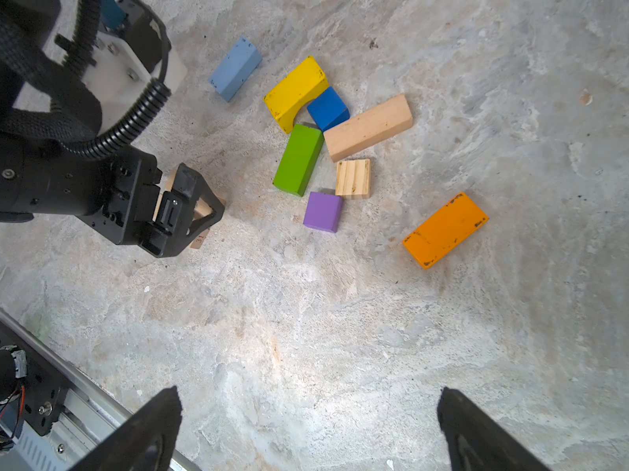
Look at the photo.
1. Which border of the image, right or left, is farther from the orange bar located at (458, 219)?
Left
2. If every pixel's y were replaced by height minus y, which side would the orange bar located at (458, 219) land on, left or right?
Right
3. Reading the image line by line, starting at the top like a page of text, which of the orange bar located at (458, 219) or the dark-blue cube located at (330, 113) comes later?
The orange bar
